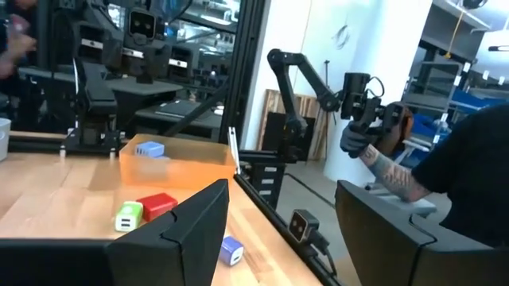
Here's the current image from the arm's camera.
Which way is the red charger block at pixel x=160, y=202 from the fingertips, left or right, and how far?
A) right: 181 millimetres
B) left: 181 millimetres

B

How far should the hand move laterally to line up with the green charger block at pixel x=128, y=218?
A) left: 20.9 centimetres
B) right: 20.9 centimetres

A

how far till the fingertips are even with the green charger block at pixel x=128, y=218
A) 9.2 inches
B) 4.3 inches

A

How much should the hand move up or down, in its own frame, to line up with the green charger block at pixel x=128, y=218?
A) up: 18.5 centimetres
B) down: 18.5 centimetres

B

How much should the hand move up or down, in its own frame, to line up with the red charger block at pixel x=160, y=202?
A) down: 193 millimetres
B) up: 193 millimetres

A

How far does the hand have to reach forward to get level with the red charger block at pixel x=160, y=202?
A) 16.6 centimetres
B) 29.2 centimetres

B

